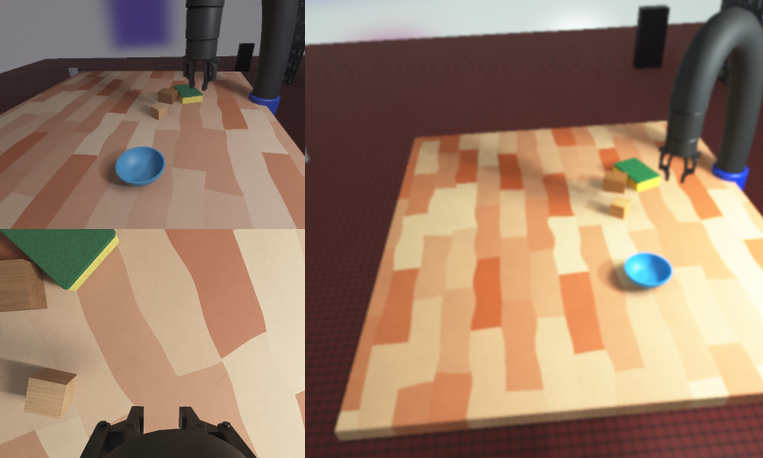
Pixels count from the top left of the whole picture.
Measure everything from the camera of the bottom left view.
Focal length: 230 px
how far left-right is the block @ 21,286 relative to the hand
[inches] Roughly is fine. 5 inches left.
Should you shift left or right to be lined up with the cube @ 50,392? left
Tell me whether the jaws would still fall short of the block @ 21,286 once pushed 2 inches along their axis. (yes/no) yes
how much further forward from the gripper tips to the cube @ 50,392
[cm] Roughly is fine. Estimated 7 centimeters.
